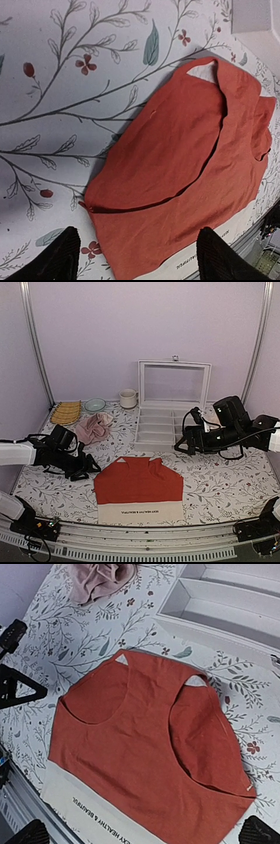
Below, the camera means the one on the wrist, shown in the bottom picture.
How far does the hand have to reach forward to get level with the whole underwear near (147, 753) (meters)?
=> 0.192
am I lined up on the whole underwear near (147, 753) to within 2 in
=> no
